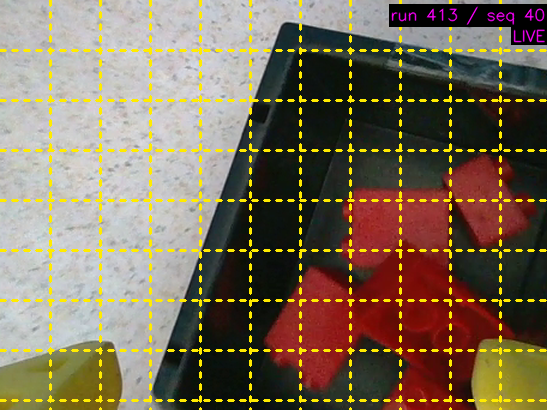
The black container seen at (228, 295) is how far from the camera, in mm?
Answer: Roughly 174 mm.
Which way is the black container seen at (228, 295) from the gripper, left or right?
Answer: Left.
